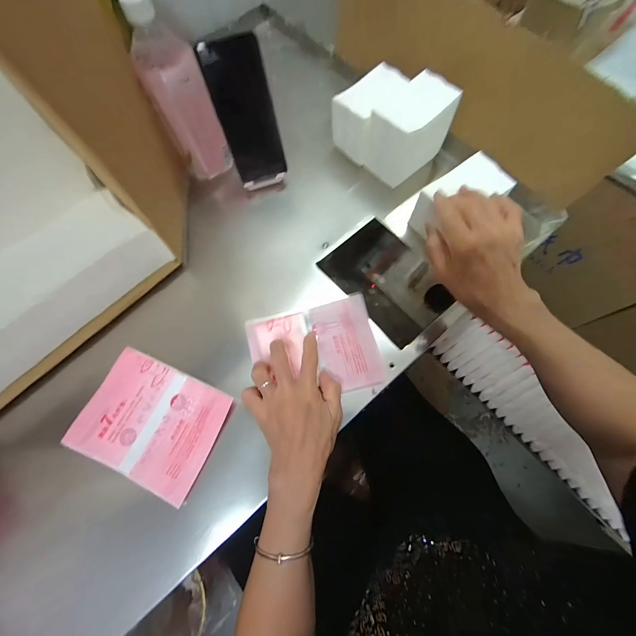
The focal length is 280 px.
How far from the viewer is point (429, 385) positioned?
1006mm

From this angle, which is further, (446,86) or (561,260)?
(561,260)

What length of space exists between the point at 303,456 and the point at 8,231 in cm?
57.2

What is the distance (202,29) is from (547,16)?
560 millimetres

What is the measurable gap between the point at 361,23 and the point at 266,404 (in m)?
0.559

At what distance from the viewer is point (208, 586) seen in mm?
660

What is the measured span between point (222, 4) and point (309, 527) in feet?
2.823

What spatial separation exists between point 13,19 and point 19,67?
2.9 cm

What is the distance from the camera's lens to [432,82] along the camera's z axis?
376mm

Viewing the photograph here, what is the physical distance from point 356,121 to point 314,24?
47.3 centimetres

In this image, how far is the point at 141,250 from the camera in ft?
1.384

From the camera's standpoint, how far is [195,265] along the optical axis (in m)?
0.498

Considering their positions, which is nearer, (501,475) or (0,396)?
(0,396)

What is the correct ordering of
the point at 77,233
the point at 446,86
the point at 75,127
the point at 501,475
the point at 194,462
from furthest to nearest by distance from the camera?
the point at 501,475
the point at 77,233
the point at 446,86
the point at 194,462
the point at 75,127

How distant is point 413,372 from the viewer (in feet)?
3.322

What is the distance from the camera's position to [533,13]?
379mm

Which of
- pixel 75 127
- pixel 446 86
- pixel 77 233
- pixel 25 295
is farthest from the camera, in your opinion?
pixel 77 233

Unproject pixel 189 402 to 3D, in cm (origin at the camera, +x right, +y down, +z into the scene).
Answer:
(-15.9, 10.5, 34.2)

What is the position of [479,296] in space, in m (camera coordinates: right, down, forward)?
(0.160, -0.021, 0.274)

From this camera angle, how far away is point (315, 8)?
62.6 cm

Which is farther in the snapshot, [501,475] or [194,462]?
[501,475]

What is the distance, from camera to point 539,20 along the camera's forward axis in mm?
378

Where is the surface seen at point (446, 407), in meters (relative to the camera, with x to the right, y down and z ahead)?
(0.460, 0.322, 0.991)
